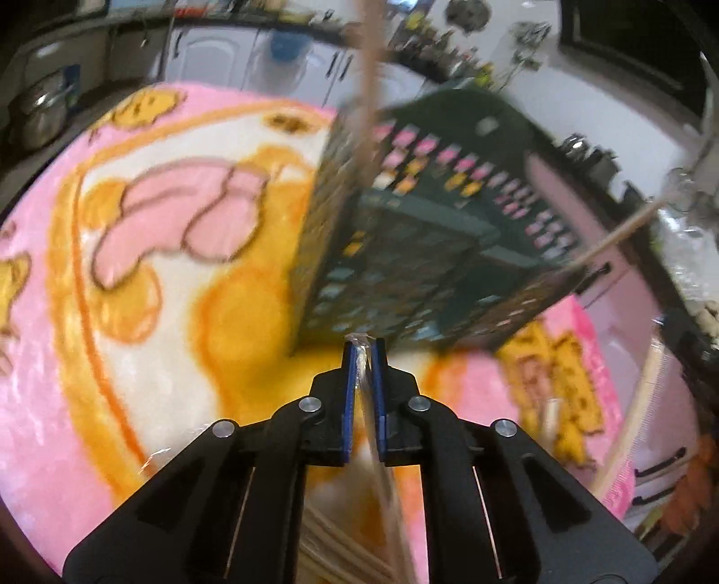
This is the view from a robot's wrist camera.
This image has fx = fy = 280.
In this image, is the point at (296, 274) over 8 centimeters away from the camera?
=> Yes
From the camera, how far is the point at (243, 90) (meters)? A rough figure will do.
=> About 0.97 meters
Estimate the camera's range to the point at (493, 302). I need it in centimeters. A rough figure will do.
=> About 15 centimeters
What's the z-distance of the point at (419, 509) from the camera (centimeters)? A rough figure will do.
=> About 12 centimeters
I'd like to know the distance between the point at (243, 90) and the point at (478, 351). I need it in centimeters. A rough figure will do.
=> About 138 centimeters
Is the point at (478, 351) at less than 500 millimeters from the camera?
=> Yes
